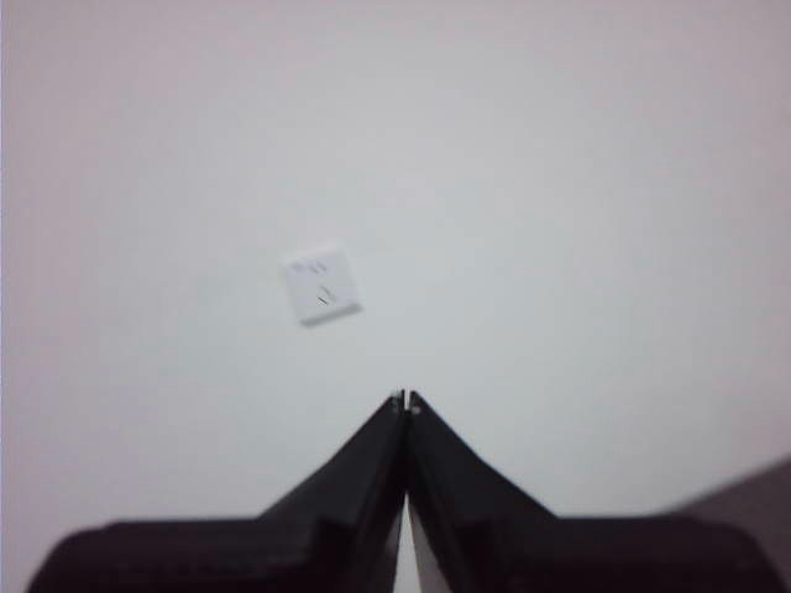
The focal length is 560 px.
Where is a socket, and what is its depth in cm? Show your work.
Position in the image: (321, 285)
Opposite edges: (309, 251), (331, 319)
Size in pixels = sqrt((331 - 309)^2 + (319 - 251)^2) = 71 px
True size ≈ 9.8 cm
Distance = focal length * true size / size in pixels = 560 * 9.8 / 71 = 77.3 cm
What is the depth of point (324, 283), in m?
0.76
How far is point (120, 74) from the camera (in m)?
0.74
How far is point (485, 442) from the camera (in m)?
0.84
